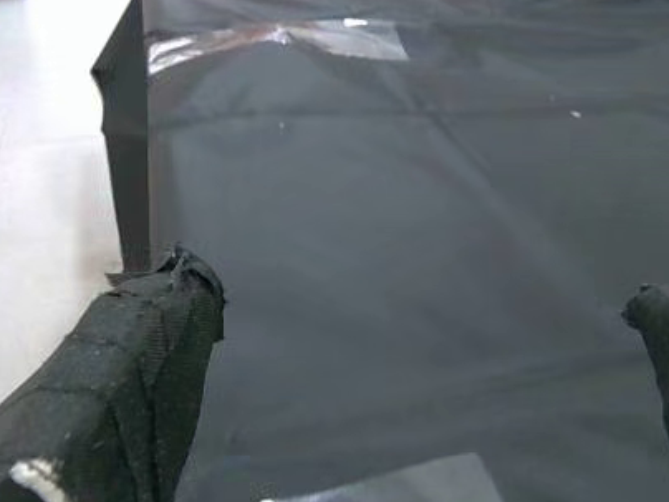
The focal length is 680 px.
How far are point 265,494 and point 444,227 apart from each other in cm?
13.0

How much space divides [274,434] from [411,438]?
3.4 cm

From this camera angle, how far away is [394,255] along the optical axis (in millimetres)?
241

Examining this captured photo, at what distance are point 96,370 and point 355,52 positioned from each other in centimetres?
38.7

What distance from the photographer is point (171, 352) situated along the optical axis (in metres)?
0.084

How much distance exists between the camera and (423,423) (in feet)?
0.579

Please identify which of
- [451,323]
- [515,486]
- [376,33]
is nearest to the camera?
[515,486]

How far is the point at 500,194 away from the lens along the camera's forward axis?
0.917 ft

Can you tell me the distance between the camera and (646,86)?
40.0 cm

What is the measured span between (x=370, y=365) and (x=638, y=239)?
0.128 m

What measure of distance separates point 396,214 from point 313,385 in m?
0.096

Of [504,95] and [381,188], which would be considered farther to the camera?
[504,95]

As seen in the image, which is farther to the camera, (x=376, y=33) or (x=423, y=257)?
(x=376, y=33)

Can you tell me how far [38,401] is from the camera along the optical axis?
0.068m

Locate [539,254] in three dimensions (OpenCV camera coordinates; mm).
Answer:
(75, 1, 244)

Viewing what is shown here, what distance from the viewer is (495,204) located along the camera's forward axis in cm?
27.3

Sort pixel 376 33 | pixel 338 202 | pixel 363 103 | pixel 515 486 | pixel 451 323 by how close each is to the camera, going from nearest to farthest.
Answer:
pixel 515 486, pixel 451 323, pixel 338 202, pixel 363 103, pixel 376 33

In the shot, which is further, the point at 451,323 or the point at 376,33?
the point at 376,33

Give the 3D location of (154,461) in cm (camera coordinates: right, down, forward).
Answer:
(-2.0, 2.4, 8.0)

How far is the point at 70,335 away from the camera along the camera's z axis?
0.256 ft

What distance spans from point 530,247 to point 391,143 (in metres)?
0.098

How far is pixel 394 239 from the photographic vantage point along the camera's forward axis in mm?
249

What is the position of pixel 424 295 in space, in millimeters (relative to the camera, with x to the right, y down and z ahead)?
(30, 15, 221)
